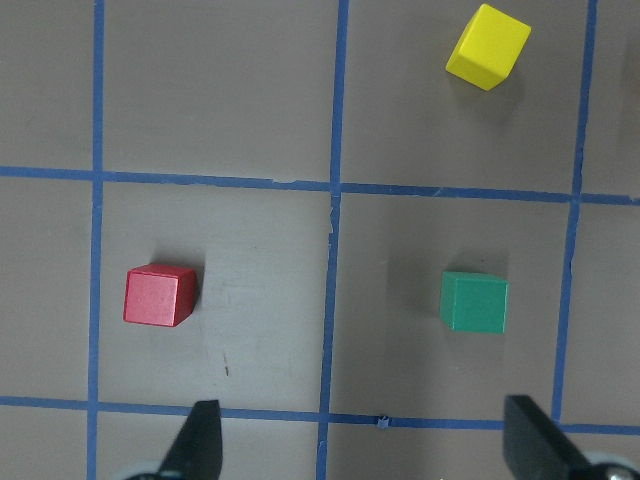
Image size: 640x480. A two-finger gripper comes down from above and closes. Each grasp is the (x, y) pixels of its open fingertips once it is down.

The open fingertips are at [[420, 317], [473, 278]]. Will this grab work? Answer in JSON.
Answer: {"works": false, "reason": "finger_hits_object"}

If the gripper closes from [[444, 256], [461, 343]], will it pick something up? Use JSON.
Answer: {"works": true}

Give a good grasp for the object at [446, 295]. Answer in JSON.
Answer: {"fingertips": [[462, 342], [473, 256]]}

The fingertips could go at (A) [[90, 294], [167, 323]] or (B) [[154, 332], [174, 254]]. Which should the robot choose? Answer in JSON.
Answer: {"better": "B", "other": "finger_hits_object"}

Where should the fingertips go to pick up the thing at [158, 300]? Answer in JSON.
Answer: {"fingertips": [[153, 248], [170, 336]]}

